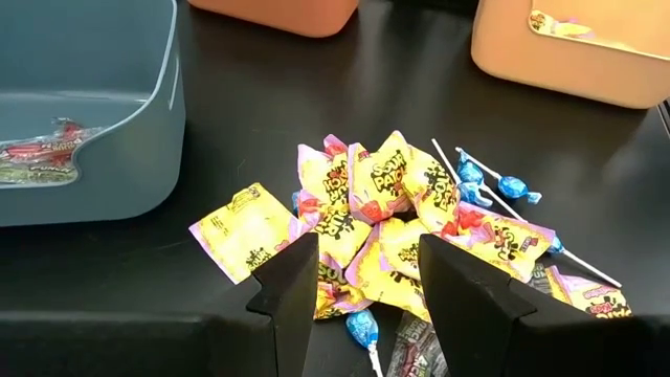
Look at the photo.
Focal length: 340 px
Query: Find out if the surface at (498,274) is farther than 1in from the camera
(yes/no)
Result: yes
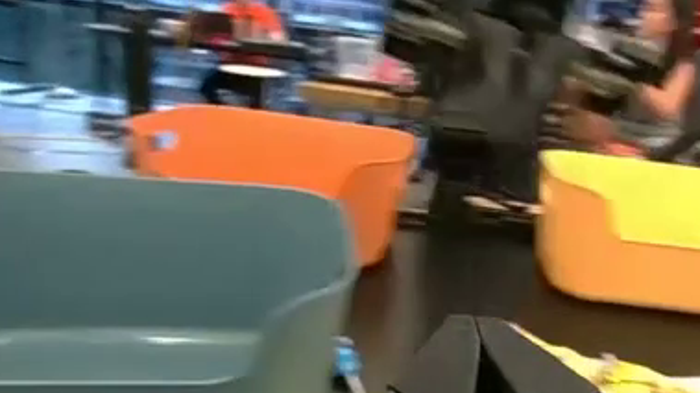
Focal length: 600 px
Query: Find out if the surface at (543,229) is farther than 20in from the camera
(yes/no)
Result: yes
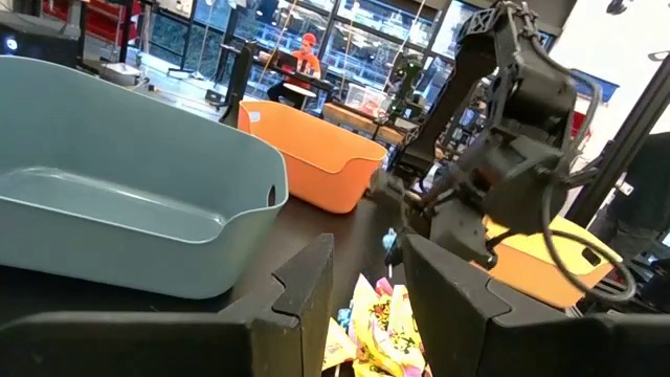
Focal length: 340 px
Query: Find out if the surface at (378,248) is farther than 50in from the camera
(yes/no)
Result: no
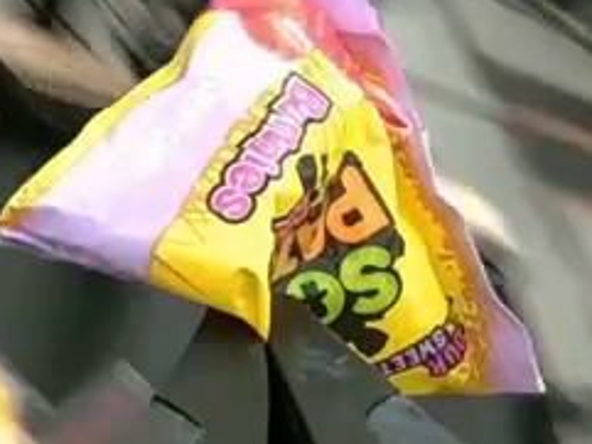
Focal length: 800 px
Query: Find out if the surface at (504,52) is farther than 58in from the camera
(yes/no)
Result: yes
